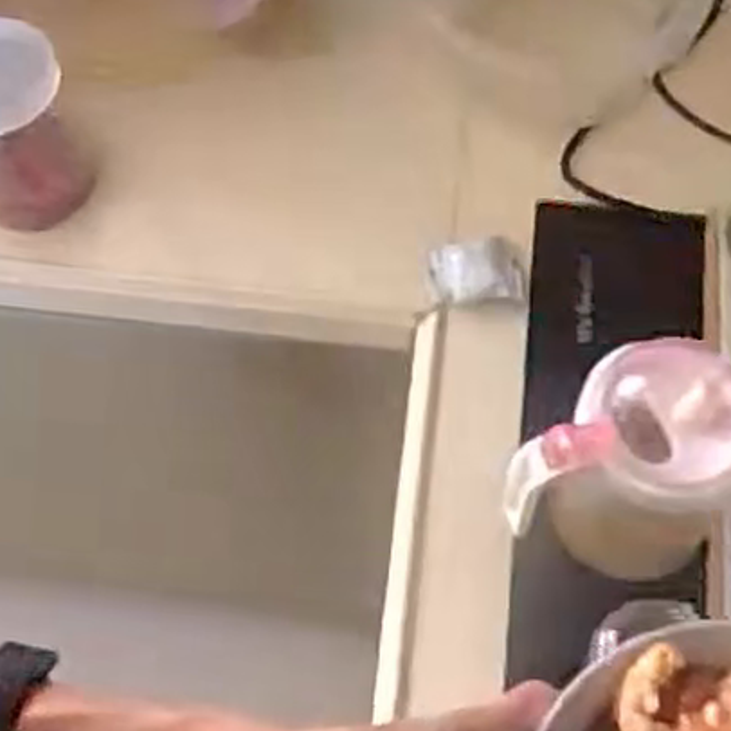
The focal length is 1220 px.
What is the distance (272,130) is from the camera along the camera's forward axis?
2.765 feet

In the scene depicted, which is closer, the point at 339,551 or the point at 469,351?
the point at 469,351

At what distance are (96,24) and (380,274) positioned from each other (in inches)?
11.07

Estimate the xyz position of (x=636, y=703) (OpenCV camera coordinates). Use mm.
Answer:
(97, 120, 453)

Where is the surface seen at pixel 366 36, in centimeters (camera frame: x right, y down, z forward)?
(0.1, -23.2, 84.4)

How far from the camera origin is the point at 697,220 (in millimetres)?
772

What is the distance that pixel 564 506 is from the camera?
2.190 ft

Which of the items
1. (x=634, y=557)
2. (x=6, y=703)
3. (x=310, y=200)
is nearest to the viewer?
(x=6, y=703)

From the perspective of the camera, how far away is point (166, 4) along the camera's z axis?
0.835 meters

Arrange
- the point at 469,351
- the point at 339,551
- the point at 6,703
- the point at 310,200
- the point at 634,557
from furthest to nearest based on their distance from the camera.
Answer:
the point at 339,551, the point at 310,200, the point at 469,351, the point at 634,557, the point at 6,703

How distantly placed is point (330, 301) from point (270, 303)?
1.50 inches

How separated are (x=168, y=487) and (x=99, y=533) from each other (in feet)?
0.215

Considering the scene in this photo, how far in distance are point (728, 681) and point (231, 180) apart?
497 mm

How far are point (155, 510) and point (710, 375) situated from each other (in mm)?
488

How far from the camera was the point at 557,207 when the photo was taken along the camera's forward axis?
79.0cm

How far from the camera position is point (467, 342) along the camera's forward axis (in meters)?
0.748

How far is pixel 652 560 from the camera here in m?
0.664

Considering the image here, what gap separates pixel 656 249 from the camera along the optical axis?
0.779 metres

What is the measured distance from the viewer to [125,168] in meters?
0.833

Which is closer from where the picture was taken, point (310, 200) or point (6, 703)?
point (6, 703)

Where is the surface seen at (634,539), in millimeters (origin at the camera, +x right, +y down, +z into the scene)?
(142, 91, 662)

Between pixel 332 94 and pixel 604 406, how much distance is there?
0.354 metres
